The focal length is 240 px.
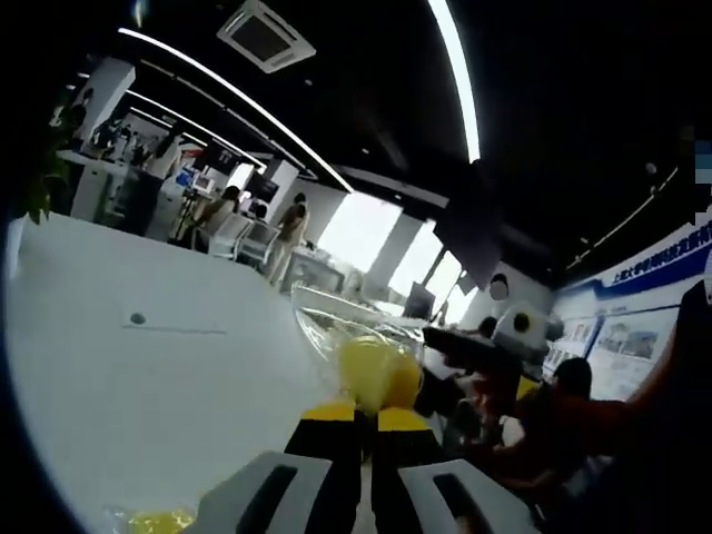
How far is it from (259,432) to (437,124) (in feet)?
9.46

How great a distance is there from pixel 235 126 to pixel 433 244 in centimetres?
530.2

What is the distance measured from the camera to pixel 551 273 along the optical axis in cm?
317.7

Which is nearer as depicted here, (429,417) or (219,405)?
(219,405)

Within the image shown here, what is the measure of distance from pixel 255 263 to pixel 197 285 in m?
2.33

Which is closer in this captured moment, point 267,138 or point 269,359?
point 269,359

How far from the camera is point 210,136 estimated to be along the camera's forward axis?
4105 mm

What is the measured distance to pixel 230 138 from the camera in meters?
4.51

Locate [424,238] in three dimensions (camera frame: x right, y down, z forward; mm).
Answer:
(1077, -942, 4377)

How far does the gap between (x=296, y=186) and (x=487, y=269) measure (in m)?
5.85

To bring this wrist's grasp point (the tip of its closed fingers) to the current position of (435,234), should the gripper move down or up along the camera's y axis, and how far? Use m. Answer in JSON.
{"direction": "up", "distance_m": 0.226}

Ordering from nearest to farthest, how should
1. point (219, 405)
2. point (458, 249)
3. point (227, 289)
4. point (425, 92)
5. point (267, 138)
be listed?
point (219, 405), point (227, 289), point (458, 249), point (425, 92), point (267, 138)

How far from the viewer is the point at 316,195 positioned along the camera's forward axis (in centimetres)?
538.8

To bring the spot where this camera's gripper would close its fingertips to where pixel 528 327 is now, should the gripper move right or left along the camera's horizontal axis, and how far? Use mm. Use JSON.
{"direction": "right", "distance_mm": 209}

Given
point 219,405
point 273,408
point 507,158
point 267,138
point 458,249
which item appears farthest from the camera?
point 267,138

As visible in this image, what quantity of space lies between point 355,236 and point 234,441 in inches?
188.94

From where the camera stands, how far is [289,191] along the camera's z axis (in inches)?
223.00

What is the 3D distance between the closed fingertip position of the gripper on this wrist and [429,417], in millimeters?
641

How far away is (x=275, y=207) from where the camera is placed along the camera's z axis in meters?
5.29

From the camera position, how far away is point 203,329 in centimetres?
44.2

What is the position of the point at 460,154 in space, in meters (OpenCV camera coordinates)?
(1.134, -1.653, 2.417)

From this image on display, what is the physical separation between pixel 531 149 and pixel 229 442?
106.25 inches

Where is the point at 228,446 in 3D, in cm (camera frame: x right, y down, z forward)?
(-19.7, 22.4, 23.2)

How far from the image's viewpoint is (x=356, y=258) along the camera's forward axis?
477.3cm

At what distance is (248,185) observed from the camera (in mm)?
2759

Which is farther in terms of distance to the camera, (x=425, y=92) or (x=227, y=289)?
(x=425, y=92)

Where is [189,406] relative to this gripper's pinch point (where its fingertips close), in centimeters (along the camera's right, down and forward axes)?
(-26.8, 13.0, 12.1)
